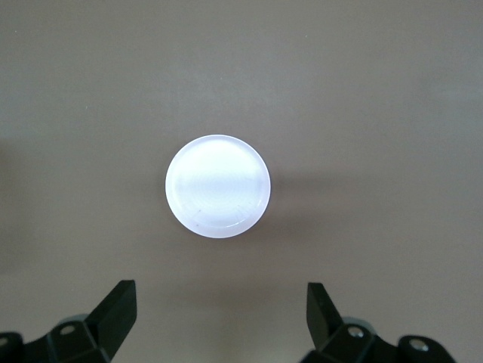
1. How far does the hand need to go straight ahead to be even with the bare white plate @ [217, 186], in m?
0.364 metres
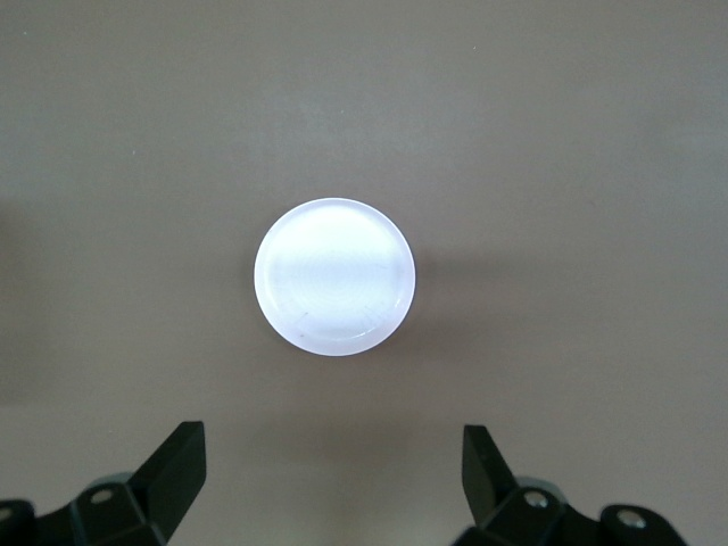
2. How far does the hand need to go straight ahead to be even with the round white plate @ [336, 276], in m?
0.356 metres
